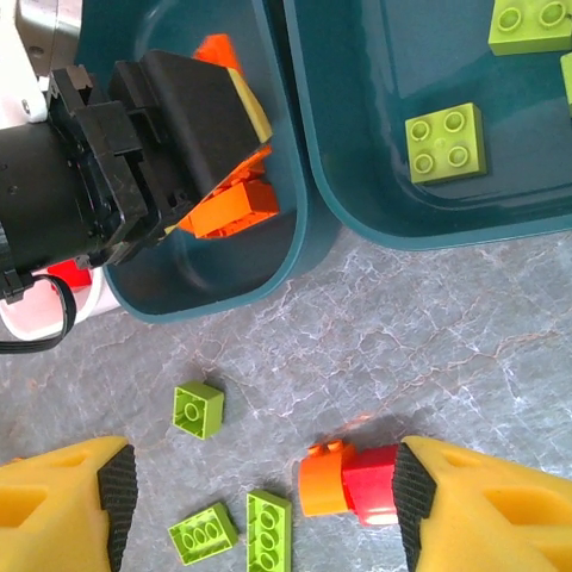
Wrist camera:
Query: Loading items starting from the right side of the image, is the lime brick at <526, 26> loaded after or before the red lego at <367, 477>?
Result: Before
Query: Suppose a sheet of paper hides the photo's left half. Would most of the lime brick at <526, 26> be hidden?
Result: No
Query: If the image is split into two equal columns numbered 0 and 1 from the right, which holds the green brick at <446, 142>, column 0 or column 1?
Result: Column 0
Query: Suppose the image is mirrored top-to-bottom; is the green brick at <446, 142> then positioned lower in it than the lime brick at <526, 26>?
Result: No
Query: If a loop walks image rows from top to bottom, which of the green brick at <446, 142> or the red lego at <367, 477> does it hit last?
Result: The red lego
